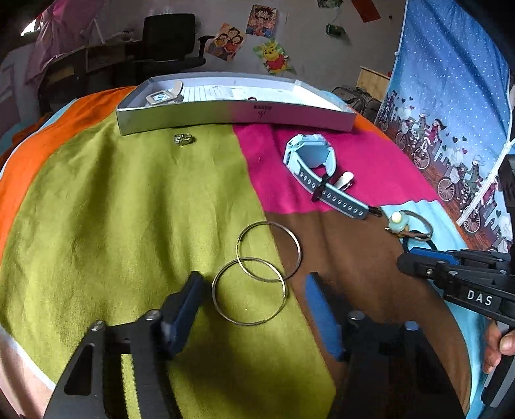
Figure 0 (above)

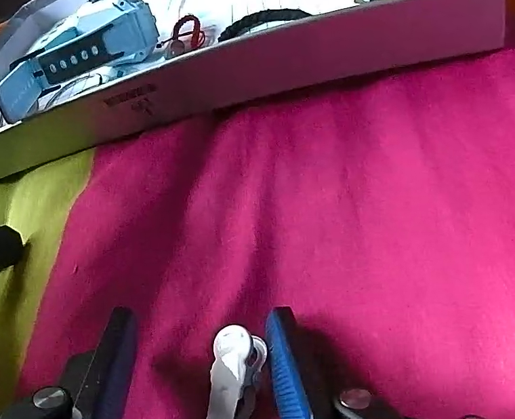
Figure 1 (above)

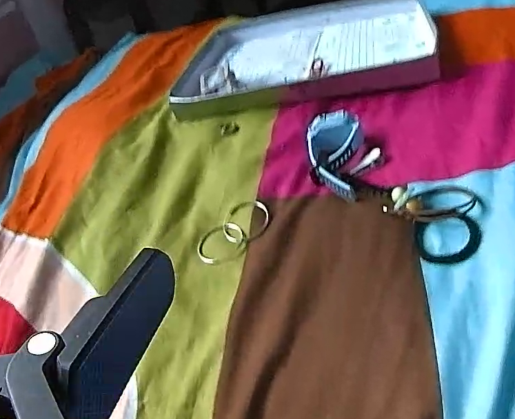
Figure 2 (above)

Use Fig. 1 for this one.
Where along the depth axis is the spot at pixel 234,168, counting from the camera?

6.2 inches, roughly.

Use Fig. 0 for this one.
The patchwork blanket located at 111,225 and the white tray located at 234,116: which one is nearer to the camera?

The closer one is the patchwork blanket.

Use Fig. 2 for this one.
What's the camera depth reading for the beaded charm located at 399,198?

13.4 inches.

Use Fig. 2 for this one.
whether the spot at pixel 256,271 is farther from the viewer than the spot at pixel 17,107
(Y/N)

N

